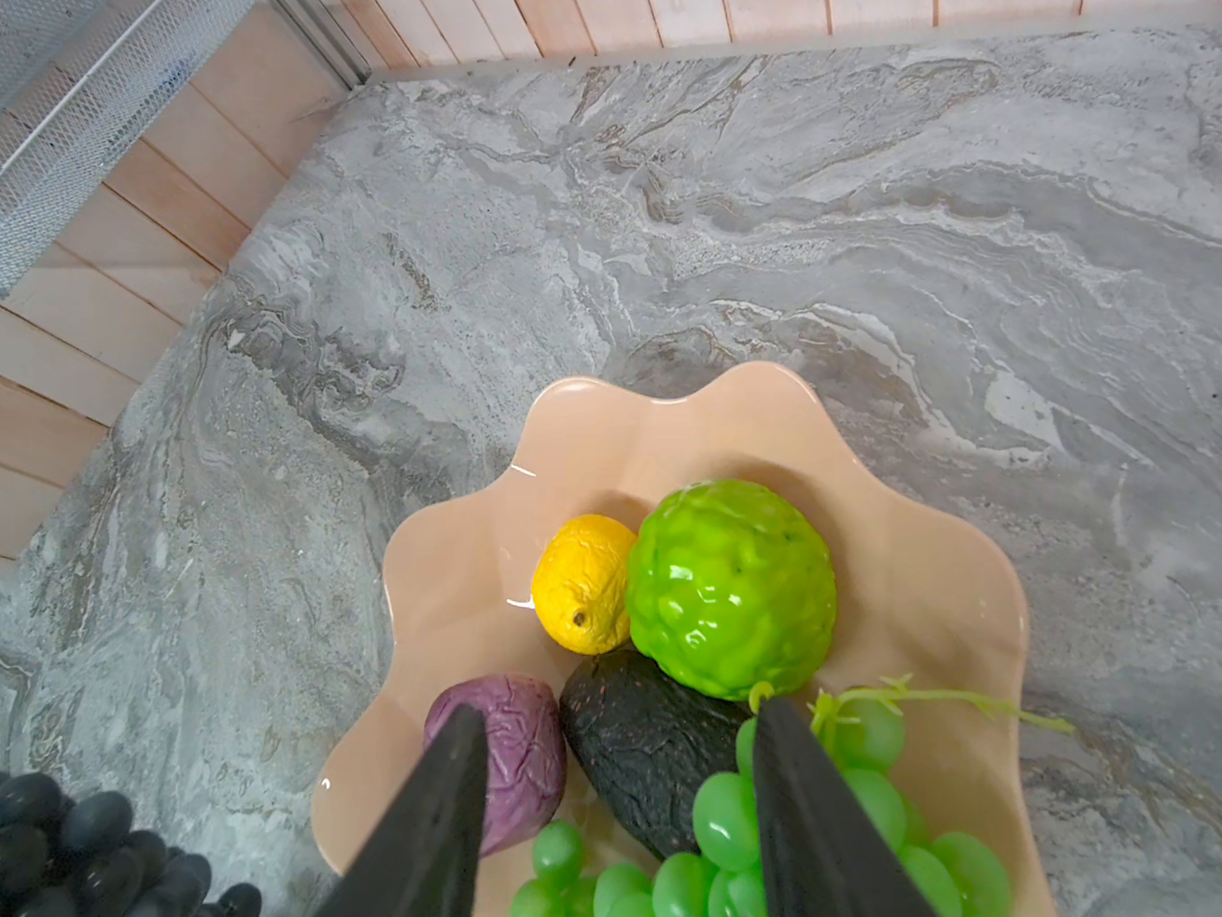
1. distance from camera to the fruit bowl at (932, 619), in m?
Around 0.201 meters.
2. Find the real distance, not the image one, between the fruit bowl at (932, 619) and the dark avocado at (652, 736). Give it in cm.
Around 9.8 centimeters.
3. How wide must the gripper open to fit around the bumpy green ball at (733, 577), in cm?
Around 7.1 centimeters.
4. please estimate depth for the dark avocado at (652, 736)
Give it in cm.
Around 21.0 centimeters.
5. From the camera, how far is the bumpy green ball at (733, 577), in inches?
Around 7.7 inches.
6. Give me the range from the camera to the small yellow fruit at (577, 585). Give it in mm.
Around 238 millimeters.
